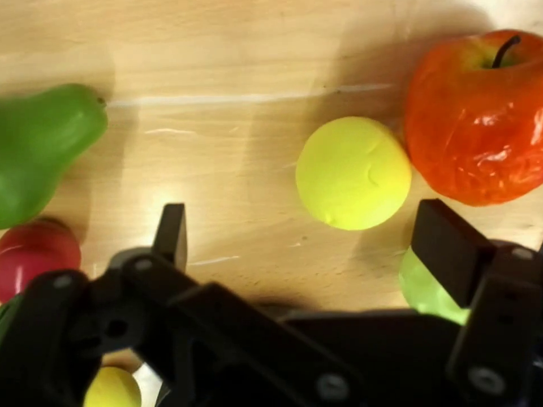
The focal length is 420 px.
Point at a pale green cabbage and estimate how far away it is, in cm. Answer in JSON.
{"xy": [425, 288], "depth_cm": 26.6}
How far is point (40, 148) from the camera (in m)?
0.203
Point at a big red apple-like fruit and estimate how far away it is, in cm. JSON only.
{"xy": [496, 121], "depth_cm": 16.7}
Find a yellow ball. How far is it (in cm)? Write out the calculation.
Position in the image: (353, 173)
Edges: (318, 128), (384, 220)
Size in pixels = sqrt((384 - 318)^2 + (220 - 128)^2) = 113 px
Actual size: about 5.9 cm
Depth = focal length * actual size / size in pixels = 420 * 5.9 / 113 = 21.9 cm
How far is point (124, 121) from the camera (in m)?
0.234
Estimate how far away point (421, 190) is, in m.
0.260
